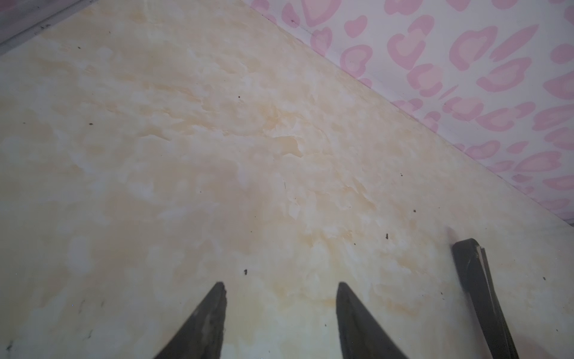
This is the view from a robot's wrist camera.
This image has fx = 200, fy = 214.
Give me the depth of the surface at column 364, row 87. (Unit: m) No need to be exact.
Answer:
0.39 m
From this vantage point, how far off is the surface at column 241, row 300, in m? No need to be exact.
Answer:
0.17 m
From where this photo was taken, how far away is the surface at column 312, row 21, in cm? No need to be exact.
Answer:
37 cm
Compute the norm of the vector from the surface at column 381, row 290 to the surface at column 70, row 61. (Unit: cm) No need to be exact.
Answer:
39 cm
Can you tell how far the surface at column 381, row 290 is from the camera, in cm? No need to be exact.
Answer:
23 cm
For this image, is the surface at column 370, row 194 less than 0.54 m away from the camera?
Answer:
Yes
